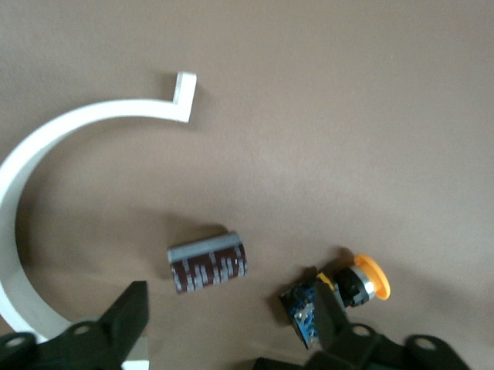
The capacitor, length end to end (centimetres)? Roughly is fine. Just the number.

5

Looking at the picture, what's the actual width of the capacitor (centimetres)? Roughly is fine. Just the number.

3

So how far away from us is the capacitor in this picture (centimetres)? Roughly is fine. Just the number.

19

